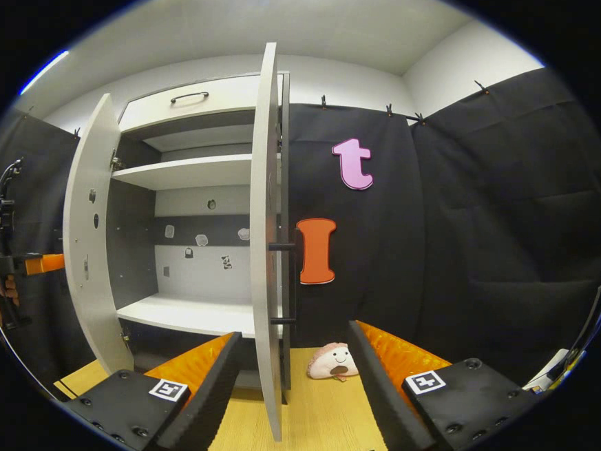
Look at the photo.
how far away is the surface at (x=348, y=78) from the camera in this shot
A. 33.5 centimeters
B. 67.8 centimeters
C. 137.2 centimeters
C
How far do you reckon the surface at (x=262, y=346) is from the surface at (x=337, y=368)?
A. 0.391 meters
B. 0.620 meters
B
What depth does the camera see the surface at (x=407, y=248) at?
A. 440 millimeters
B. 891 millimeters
B
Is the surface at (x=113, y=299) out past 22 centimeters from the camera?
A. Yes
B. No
A
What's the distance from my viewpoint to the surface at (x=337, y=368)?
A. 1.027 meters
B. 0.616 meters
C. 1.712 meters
B
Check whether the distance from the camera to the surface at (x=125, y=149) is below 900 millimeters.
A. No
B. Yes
B
